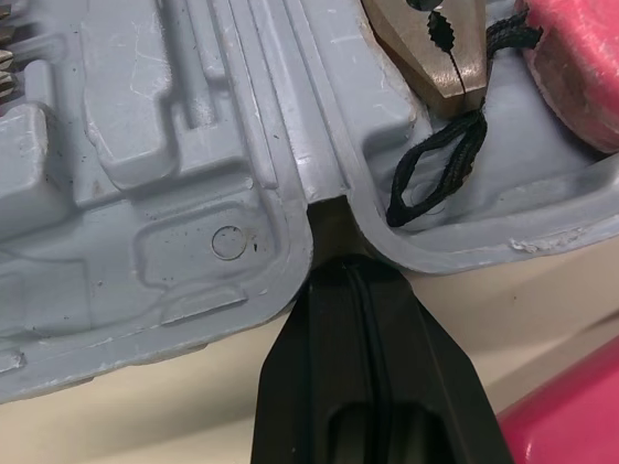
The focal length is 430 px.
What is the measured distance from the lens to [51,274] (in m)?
0.096

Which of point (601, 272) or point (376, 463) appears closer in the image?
point (376, 463)

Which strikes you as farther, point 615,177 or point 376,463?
point 615,177

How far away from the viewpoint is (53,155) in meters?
0.097

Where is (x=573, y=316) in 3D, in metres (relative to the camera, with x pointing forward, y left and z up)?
(0.099, -0.060, -0.019)

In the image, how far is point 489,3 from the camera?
112 mm

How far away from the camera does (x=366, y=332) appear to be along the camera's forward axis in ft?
0.233

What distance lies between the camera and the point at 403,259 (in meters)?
0.076

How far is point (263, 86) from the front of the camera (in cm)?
9.5

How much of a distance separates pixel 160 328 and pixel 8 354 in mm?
27

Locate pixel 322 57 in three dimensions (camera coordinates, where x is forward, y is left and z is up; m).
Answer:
(0.096, -0.003, 0.039)

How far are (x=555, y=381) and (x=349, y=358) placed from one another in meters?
0.058

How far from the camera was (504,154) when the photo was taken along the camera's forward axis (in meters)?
0.099

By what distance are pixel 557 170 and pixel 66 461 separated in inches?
5.04

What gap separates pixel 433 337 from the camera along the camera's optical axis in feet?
0.233

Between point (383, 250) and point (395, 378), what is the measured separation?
0.95 inches

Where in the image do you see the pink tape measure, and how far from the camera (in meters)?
[596, 39], 0.086 meters
